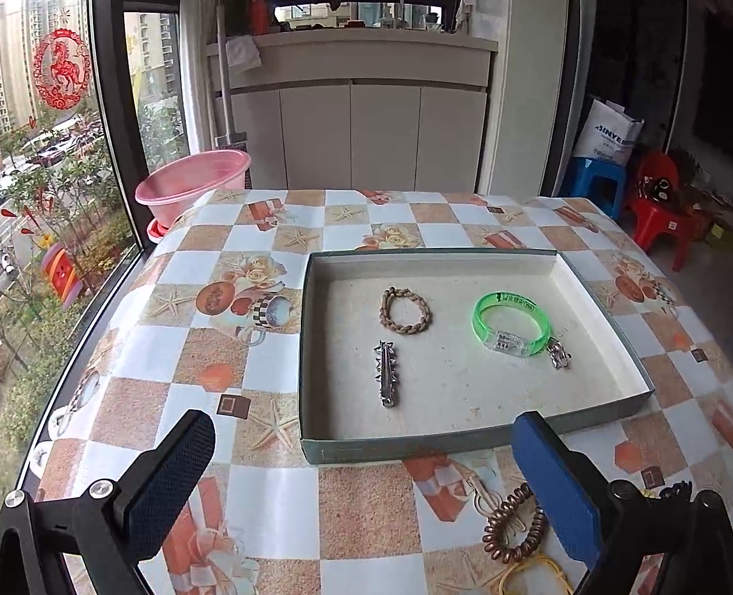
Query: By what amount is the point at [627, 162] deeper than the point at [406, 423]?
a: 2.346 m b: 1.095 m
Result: b
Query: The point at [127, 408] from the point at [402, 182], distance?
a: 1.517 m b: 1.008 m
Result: a
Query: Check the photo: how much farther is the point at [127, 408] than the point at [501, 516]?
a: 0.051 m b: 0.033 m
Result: a
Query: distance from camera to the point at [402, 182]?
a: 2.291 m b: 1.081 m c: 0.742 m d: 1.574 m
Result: d
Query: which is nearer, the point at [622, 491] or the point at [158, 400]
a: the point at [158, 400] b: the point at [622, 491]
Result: b
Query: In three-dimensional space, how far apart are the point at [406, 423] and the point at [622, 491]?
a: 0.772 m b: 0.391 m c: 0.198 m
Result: c
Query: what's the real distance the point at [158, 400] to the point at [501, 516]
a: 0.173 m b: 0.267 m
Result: b
